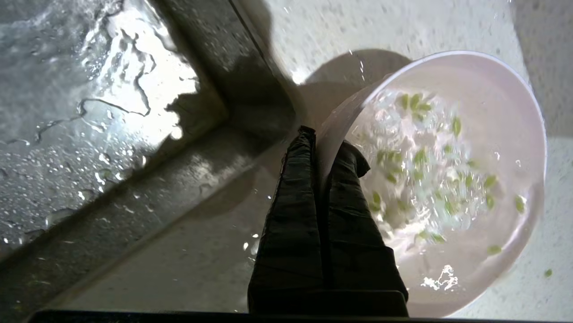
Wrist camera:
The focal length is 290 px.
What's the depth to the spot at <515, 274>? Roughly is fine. 302 mm.
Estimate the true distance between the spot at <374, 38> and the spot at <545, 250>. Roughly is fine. 300 mm.
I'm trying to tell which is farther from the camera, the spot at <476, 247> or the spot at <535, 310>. The spot at <535, 310>.
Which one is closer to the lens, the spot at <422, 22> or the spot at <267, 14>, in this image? The spot at <267, 14>.
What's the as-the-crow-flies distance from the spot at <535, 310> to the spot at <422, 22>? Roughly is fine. 339 mm.
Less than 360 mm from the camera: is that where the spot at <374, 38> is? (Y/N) Y.
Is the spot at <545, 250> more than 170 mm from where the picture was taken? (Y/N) Y.
